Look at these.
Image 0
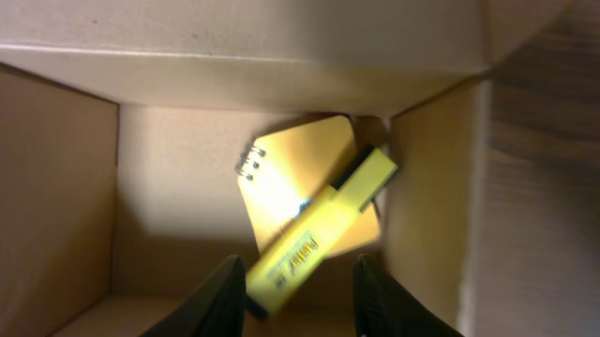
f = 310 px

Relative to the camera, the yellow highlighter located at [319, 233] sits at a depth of 168 millimetres.
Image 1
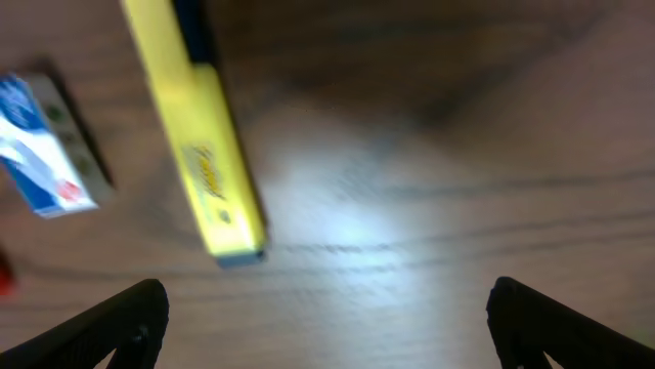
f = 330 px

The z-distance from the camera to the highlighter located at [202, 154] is 128 millimetres.
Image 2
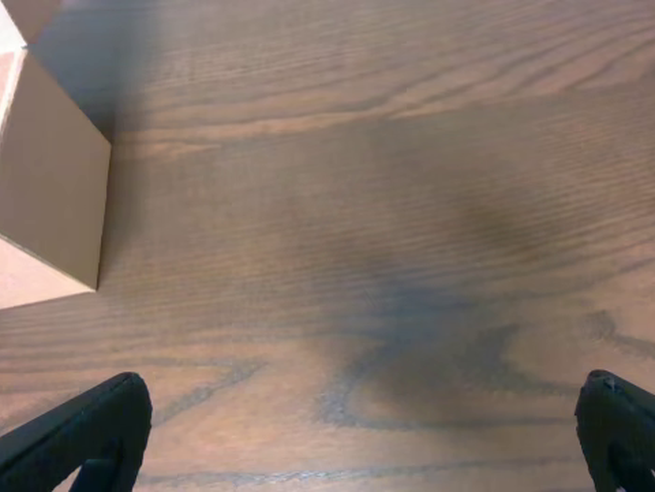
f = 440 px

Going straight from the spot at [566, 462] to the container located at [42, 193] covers 343 millimetres.
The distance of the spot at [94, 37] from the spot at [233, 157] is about 229 millimetres.
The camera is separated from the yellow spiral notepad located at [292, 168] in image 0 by 182 millimetres.
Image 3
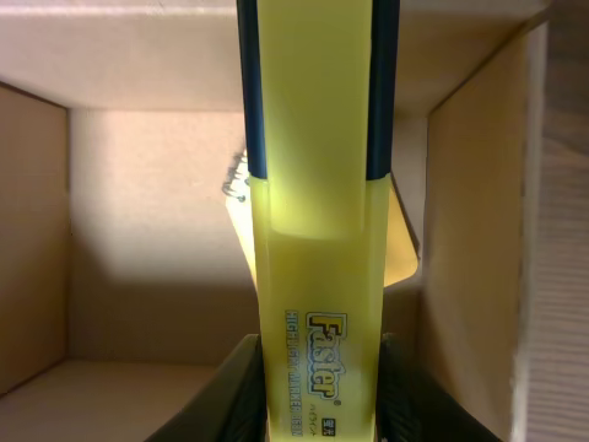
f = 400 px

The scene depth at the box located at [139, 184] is 207 millimetres.
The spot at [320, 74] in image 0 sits 116 millimetres from the camera.
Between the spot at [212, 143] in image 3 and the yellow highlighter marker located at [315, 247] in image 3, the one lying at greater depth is the spot at [212, 143] in image 3.
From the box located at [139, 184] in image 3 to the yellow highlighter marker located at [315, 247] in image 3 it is 163 millimetres.
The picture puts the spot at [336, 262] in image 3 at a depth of 69 millimetres.
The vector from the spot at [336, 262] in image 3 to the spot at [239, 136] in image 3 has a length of 145 millimetres.
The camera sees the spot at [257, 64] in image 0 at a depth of 110 millimetres.
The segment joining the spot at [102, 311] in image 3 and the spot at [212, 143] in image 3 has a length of 104 millimetres.
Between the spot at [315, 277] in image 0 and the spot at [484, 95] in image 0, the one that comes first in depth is the spot at [484, 95] in image 0.
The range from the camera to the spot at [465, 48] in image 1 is 122 millimetres.
